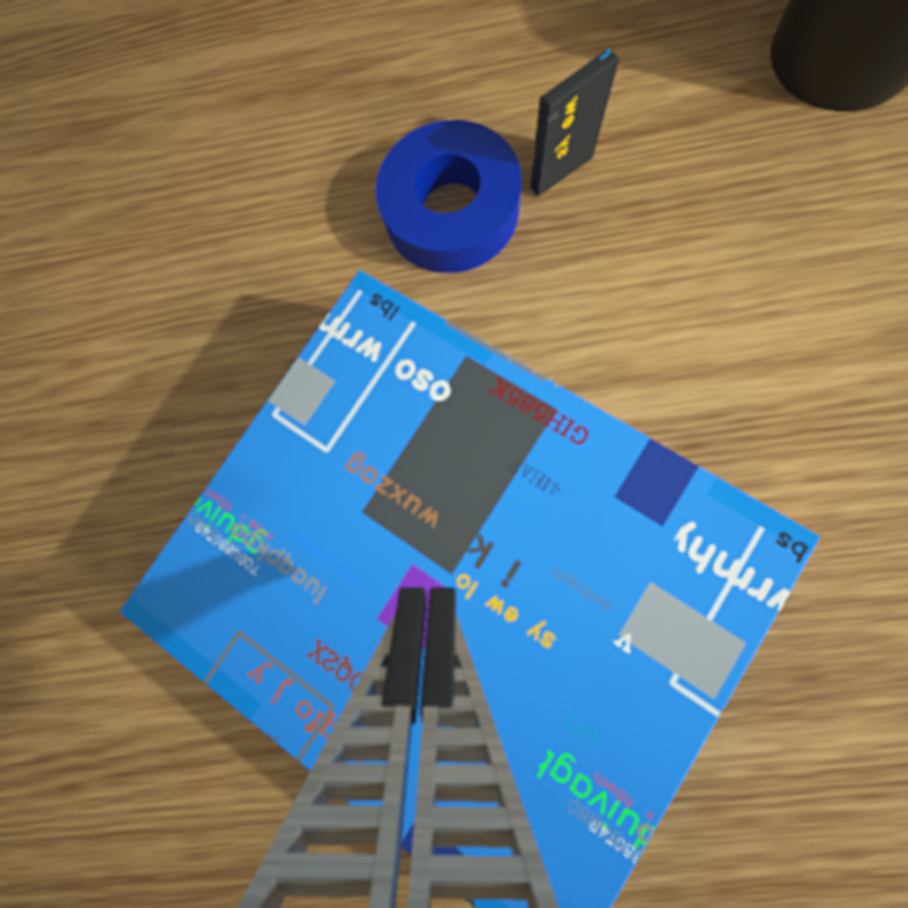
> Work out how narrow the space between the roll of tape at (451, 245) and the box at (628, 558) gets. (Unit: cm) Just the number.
3.1
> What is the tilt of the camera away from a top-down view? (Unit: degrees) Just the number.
10
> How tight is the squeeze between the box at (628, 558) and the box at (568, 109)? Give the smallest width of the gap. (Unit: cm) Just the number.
9.5
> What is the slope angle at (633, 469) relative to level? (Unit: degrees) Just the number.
0
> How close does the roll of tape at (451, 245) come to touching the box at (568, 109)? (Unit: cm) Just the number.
0.7
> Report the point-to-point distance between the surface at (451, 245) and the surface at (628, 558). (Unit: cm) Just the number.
15.7
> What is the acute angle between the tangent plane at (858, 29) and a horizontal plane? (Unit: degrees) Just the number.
87
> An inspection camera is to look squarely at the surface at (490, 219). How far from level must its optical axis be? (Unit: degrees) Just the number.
90
